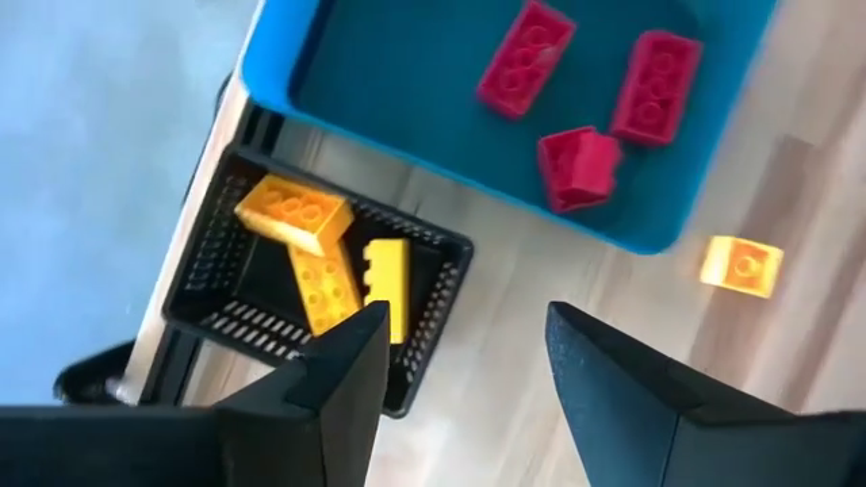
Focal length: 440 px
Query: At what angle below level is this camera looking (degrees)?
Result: 88
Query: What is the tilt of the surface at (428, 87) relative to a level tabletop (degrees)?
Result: 0
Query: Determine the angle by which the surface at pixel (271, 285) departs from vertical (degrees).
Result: 88
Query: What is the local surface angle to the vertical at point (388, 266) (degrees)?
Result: 83
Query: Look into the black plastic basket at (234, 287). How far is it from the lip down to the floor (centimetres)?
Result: 5.1
